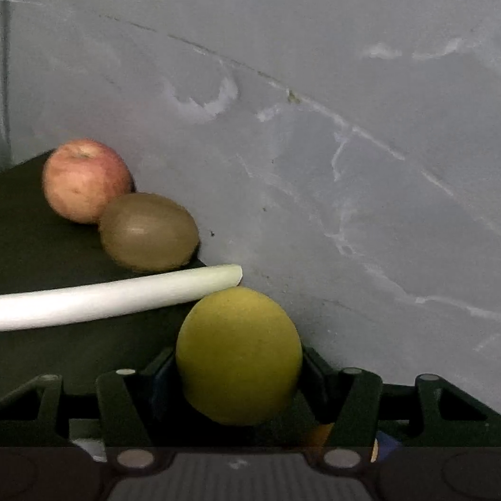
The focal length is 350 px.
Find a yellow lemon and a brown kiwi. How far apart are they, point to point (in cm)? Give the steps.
Yellow lemon: at (238, 354), depth: about 12.4 cm
Brown kiwi: at (148, 233), depth: about 20.6 cm
Offset in the image plane: about 7.7 cm
Depth offset = 20.6 - 12.4 = 8.2 cm
Straight-line distance = sqrt(offset in the image plane^2 + depth offset^2) = sqrt(7.7^2 + 8.2^2) = 11.2 cm
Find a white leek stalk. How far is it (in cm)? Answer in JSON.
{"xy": [55, 303], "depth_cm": 18.3}
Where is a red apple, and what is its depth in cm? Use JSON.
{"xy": [85, 180], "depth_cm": 21.5}
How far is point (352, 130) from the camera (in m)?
0.14
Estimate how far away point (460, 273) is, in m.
0.14
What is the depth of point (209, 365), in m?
0.12
